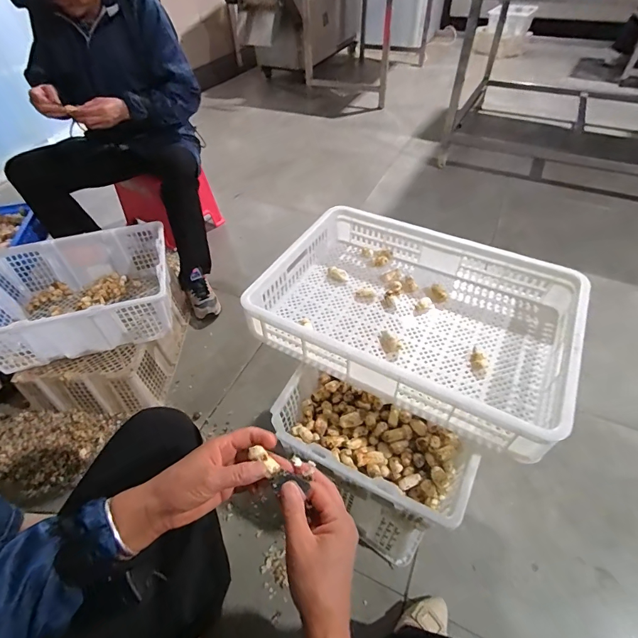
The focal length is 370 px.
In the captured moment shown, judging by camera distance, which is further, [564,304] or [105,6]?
[105,6]

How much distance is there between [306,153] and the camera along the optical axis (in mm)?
2196

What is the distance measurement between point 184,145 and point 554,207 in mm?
1683

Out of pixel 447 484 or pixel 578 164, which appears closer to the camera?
pixel 447 484

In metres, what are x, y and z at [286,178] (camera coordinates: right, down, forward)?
(-0.188, -0.802, 2.100)

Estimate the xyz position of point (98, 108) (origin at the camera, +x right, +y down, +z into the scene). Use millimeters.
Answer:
(-591, -562, 984)

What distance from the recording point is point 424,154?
2.159 metres

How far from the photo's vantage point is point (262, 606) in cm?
73.9

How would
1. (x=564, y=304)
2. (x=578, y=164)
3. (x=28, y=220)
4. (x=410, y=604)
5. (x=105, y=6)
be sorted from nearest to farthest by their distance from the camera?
(x=410, y=604), (x=564, y=304), (x=105, y=6), (x=28, y=220), (x=578, y=164)

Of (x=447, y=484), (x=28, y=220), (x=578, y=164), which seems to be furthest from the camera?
(x=578, y=164)

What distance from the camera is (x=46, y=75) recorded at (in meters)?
1.124

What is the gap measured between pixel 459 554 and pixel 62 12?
5.544 feet

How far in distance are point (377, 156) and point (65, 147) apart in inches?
61.01

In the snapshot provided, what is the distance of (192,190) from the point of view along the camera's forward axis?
4.009 ft

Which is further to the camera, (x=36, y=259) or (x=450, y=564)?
(x=36, y=259)

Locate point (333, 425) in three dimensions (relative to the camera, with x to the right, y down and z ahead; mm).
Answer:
(28, 214, 740)

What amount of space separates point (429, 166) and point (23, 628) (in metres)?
2.284

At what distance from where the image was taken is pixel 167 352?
111.3 centimetres

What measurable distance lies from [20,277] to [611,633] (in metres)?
1.684

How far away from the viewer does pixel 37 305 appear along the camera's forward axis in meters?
1.096

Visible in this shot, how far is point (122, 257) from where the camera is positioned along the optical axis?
114.6 centimetres

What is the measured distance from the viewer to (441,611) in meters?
0.694

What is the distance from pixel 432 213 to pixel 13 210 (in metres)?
1.716
